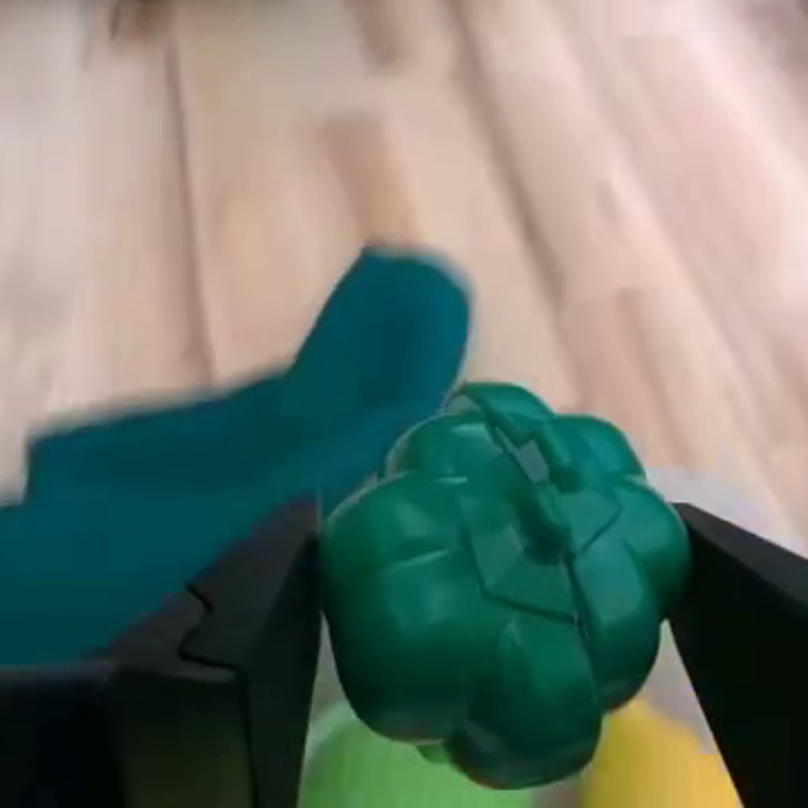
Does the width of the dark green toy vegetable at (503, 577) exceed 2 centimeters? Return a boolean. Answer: True
